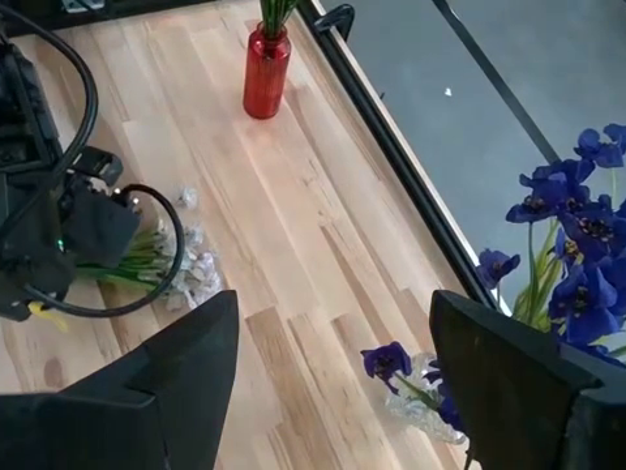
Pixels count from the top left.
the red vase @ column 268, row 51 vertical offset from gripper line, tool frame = up: 3.3 inches
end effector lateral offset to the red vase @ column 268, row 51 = left: 2.1 inches
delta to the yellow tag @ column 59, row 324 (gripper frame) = left: 10.6 inches; down: 7.4 inches; forward: 11.2 inches
